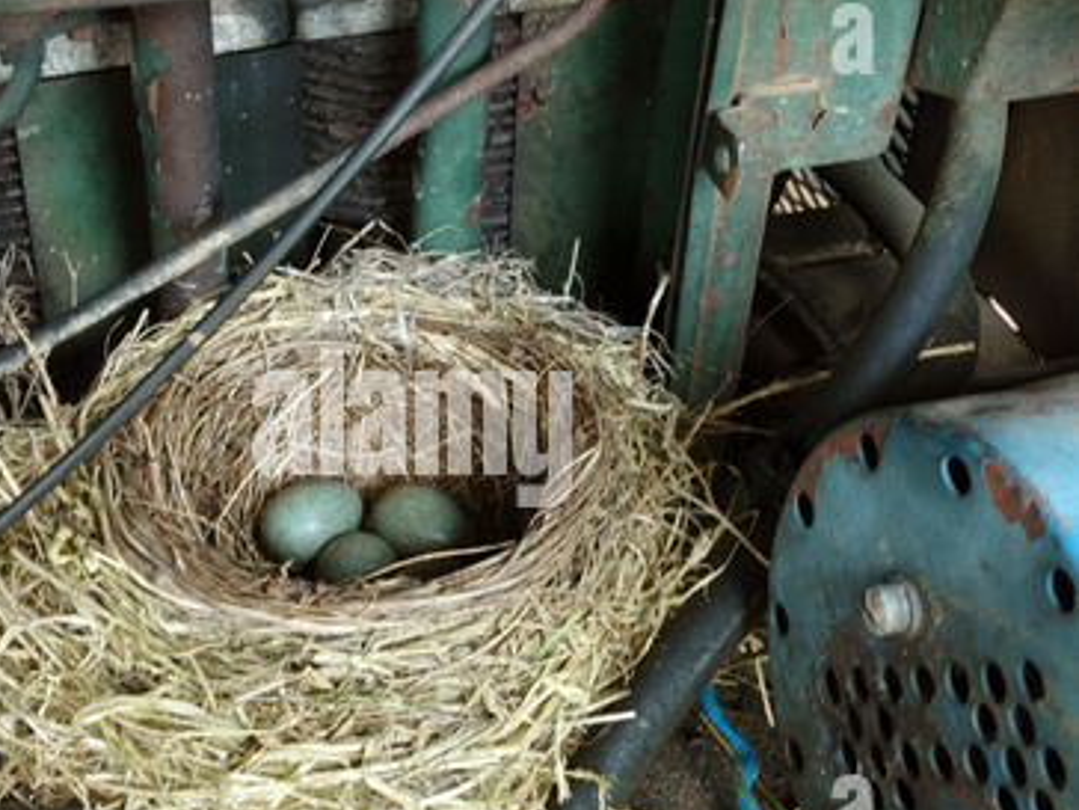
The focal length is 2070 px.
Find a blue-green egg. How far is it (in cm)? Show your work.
Location: (306, 520)
Edges: (262, 544), (357, 494)
Span in pixels = √((357 - 262)² + (544 - 494)²) = 107 px
Actual span ≈ 3.1 cm
Depth = focal length · actual span / span in pixels = 2070 · 3.1 / 107 = 60.0 cm
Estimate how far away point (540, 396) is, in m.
0.60
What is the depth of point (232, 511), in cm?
61.5
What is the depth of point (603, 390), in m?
0.59
